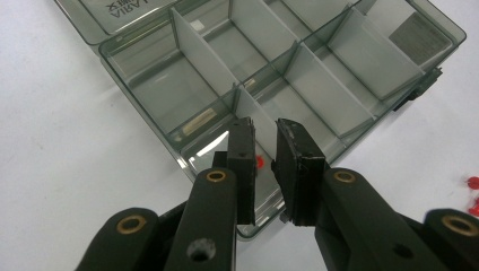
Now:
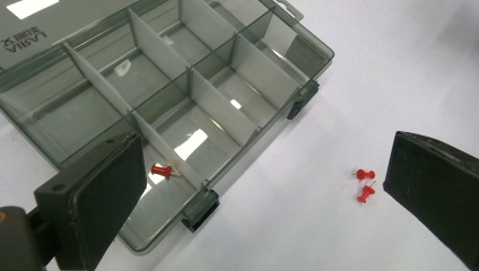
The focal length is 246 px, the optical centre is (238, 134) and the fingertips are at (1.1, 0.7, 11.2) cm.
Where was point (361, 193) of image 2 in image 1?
[473, 204]
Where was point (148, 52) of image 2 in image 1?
[243, 24]
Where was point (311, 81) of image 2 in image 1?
[433, 68]
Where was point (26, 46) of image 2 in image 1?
[129, 12]
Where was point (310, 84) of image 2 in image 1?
[432, 71]
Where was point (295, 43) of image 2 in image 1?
[409, 22]
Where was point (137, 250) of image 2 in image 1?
[245, 236]
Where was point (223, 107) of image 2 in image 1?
[329, 90]
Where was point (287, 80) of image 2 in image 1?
[406, 64]
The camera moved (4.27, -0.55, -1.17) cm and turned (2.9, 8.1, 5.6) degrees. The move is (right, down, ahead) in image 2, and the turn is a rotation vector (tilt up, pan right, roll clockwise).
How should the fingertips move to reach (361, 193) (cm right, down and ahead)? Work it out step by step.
In image 1: (473, 204)
Lens distortion: small
Without the rotation = (473, 204) rotated by (-2.9, -8.1, -5.6) degrees = (422, 189)
Shift in x = 422 − 361 = 61 px
Pixels from centre = 422 − 238 = 184 px
Depth = (focal length × move right − pixels from centre × move ahead) / shift = (246 × 4.27 − 184 × (-1.17)) / 61 = (1050.42 − (-215.28)) / 61 = 1265.7 / 61 = 20.7 cm
Right of the camera ≈ 10.5 cm
Down from the camera ≈ 5.0 cm
From the fingertips = (right, down, depth) − fingertips = (10.5, 5.0, 20.7) − (1.1, 0.7, 11.2) = (9.4, 4.3, 9.5) cm
Between the fingers? no
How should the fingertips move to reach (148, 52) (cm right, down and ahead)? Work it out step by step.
In image 1: (243, 24)
Lens distortion: small
Without the rotation = (243, 24) rotated by (-2.9, -8.1, -5.6) degrees = (198, 39)
Shift in x = 198 − 148 = 50 px
Pixels from centre = 198 − 238 = -40 px
Depth = (focal length × move right − pixels from centre × move ahead) / shift = (246 × 4.27 − (-40) × (-1.17)) / 50 = (1050.42 − 46.8) / 50 = 1003.62 / 50 = 20.1 cm
Right of the camera ≈ -7.4 cm
Down from the camera ≈ -6.8 cm
From the fingertips = (right, down, depth) − fingertips = (-7.4, -6.8, 20.1) − (1.1, 0.7, 11.2) = (-8.5, -7.5, 8.9) cm
Between the fingers? no
